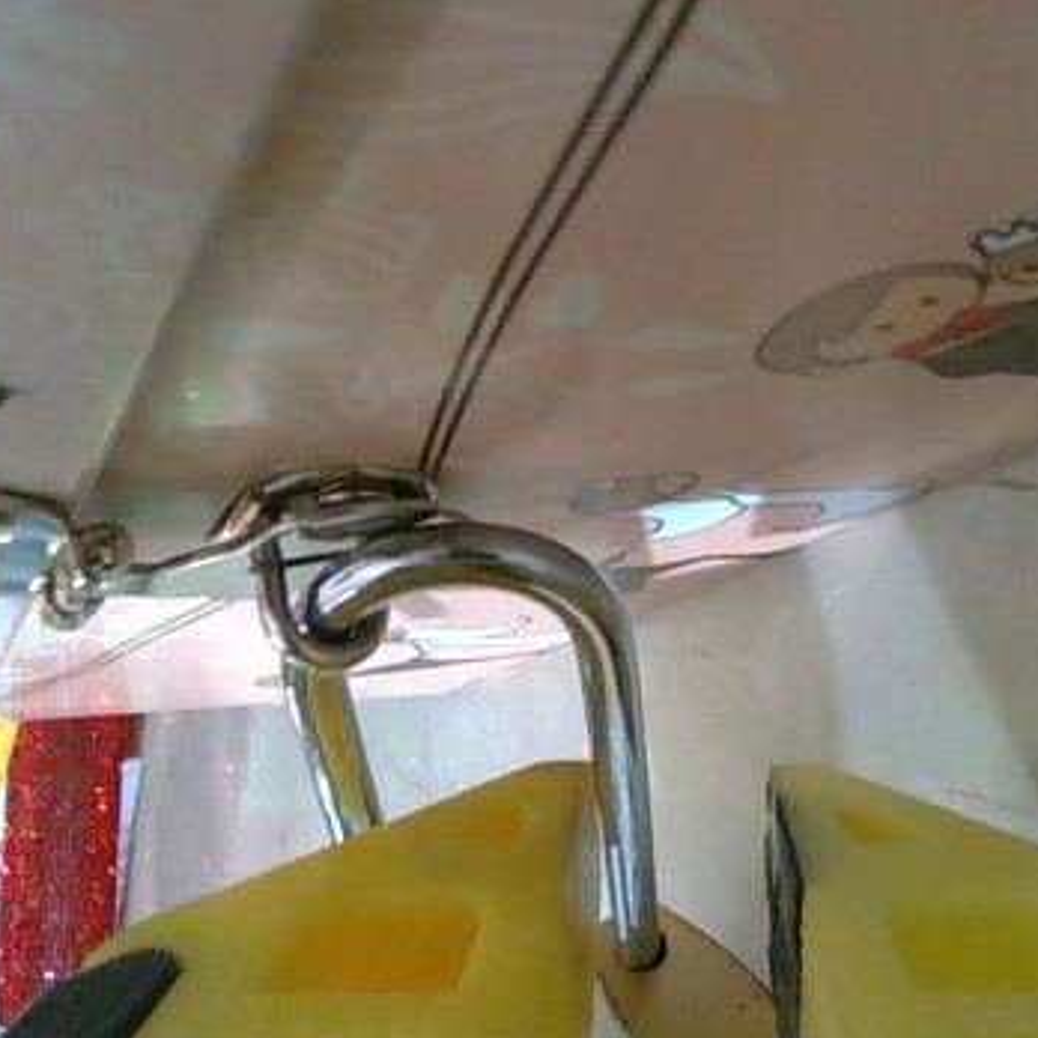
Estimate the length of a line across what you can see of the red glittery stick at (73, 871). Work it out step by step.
Physical size ≈ 3.7 cm
Edge pixels: (5, 865), (115, 875)
Size in pixels = √((115 - 5)² + (875 - 865)²) = 110 px
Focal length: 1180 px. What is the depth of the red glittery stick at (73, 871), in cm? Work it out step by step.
Depth = focal length · physical size / size in pixels = 1180 · 3.7 / 110 = 39.7 cm
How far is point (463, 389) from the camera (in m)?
0.072
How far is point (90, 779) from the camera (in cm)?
41.4
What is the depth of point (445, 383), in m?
0.071
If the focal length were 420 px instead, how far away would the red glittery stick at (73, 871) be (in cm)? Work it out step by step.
Depth = focal length · physical size / size in pixels = 420 · 3.7 / 110 = 14.1 cm
